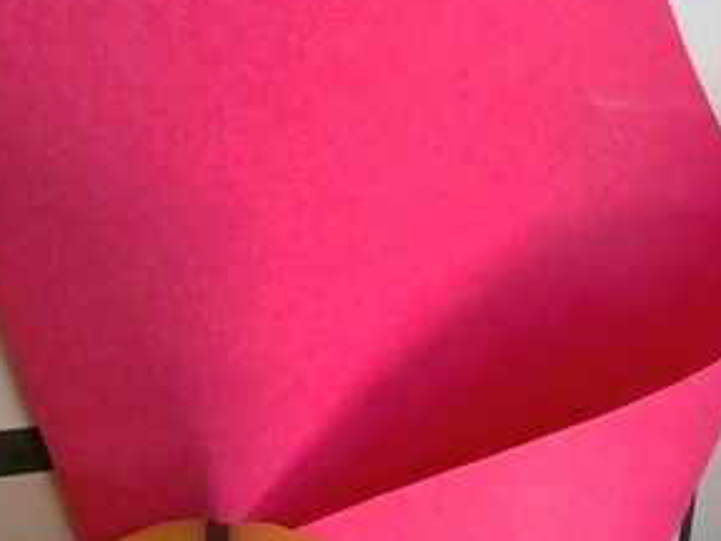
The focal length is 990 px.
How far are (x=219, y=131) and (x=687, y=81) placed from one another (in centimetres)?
8.3

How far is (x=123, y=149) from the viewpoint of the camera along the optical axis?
0.272 feet

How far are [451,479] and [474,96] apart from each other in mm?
45

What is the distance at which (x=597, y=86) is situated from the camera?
132mm

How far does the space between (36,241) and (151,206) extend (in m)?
0.012

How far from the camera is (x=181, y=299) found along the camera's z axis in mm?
90

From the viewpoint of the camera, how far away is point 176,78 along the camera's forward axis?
8.6cm

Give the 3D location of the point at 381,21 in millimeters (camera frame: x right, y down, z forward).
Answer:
(2, -26, 103)

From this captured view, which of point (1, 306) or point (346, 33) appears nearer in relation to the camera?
point (1, 306)

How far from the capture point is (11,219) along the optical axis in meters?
0.076

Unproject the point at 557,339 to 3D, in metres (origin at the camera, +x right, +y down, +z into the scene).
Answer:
(0.025, 0.009, 0.135)

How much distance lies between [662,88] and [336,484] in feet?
0.241

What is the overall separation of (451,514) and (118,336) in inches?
2.13

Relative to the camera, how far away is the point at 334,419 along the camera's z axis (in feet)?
0.350

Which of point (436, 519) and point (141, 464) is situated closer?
point (141, 464)

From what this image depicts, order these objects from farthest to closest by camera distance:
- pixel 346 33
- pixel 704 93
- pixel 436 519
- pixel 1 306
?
1. pixel 704 93
2. pixel 436 519
3. pixel 346 33
4. pixel 1 306

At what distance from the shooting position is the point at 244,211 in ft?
0.307

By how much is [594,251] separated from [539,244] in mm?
13

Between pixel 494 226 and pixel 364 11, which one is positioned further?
pixel 494 226

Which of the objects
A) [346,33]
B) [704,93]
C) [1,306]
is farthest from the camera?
[704,93]

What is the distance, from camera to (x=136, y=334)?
0.087m

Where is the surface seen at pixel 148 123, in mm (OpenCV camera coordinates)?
(-18, -13, 84)

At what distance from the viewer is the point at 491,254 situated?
12.2 centimetres
